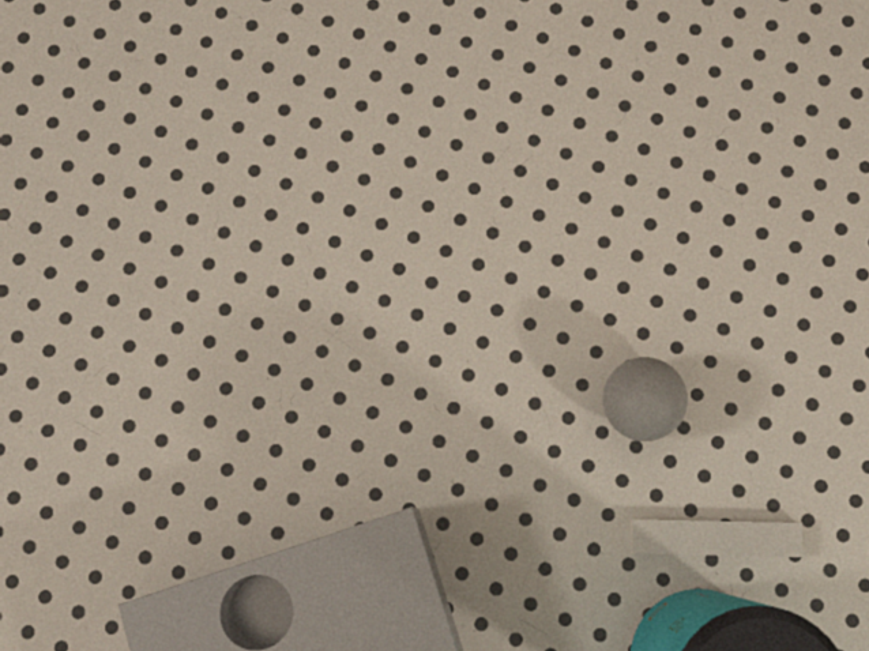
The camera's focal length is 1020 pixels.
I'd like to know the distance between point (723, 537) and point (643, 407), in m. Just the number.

0.077

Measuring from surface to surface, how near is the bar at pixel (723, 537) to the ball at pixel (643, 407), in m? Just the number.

0.038

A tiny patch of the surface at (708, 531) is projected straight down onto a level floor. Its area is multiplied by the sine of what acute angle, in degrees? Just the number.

90

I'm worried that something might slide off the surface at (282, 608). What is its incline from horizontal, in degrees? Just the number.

0

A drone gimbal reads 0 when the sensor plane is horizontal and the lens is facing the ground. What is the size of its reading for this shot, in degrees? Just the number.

12

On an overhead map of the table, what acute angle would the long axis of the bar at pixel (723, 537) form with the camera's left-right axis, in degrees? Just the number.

2

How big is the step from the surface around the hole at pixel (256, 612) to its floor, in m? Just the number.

0.023

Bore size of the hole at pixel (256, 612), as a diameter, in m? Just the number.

0.032

